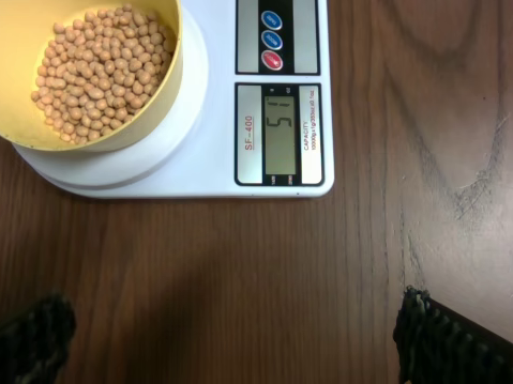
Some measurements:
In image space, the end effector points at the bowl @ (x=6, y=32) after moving up.
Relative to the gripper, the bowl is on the left.
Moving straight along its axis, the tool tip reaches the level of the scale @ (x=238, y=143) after 13.6 cm.
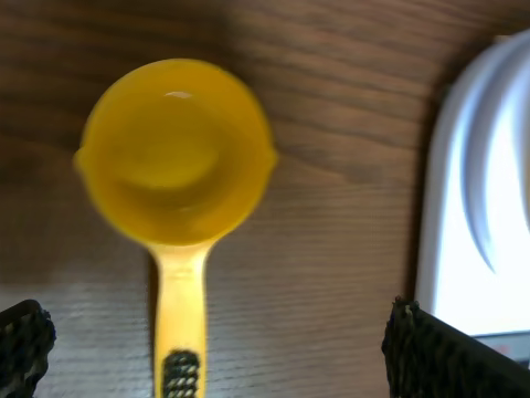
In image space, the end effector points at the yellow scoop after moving up.
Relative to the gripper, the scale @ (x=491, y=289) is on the right.
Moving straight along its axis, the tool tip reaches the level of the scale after 7.3 cm.
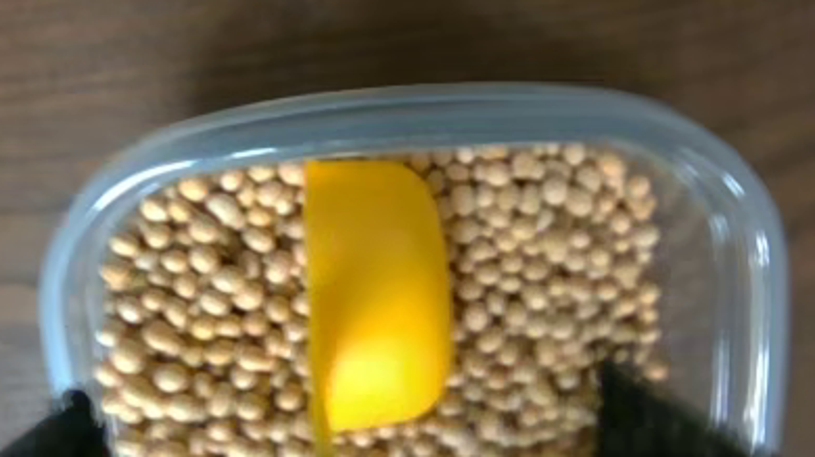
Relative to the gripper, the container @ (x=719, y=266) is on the right.
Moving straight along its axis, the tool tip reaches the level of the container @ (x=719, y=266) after 5.9 cm.
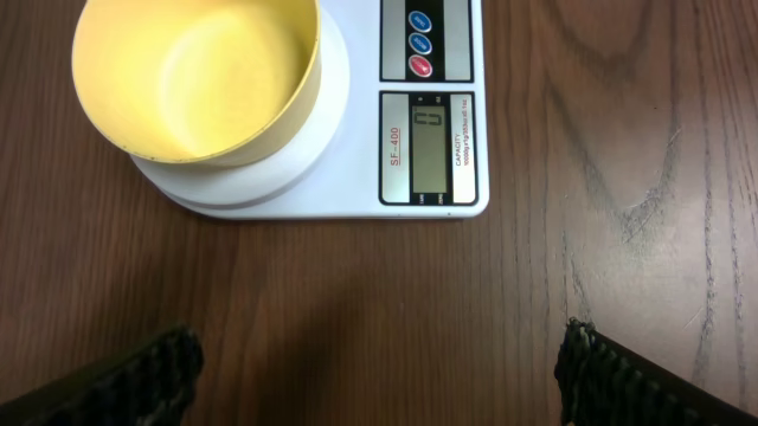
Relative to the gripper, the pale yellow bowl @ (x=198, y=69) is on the left.
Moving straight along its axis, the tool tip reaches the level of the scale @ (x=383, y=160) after 13.8 cm.
